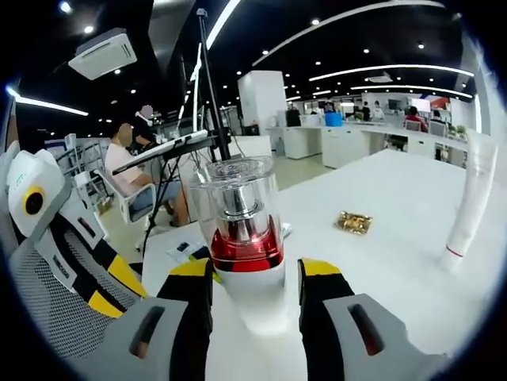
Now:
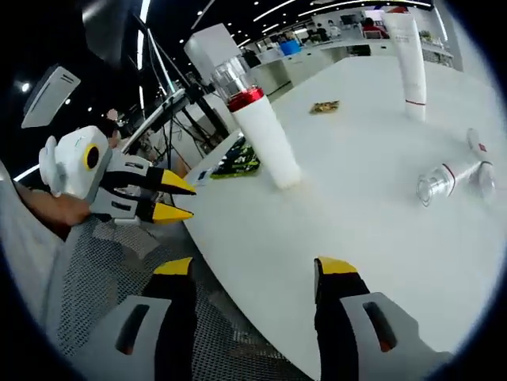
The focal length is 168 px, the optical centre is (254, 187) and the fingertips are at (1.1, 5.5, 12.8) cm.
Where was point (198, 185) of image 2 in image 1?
[174, 257]
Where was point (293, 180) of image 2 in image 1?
[271, 334]
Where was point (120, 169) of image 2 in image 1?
[72, 221]
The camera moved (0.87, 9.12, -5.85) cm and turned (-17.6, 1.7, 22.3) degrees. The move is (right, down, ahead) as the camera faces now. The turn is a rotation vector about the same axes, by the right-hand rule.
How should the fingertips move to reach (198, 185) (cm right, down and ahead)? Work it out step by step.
In image 1: (174, 257)
Lens distortion: too large to triangulate
Estimated depth ≈ 33.9 cm
Right of the camera ≈ -11.9 cm
Down from the camera ≈ -0.4 cm
Offset = (right, down, depth) - fingertips = (-11.9, -0.4, 33.9) - (1.1, 5.5, 12.8) = (-13.0, -5.9, 21.1) cm
Between the fingers? no
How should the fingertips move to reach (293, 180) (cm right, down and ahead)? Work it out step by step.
In image 1: (271, 334)
Lens distortion: too large to triangulate
Estimated depth ≈ 20.9 cm
Right of the camera = (x - centre x) · depth / focal length = (293 - 254) · 20.9 / 168 = 4.9 cm
Down from the camera = (y - centre y) · depth / focal length = (180 - 187) · 20.9 / 168 = -0.9 cm
Offset = (right, down, depth) - fingertips = (4.9, -0.9, 20.9) - (1.1, 5.5, 12.8) = (3.8, -6.4, 8.1) cm
Between the fingers? no
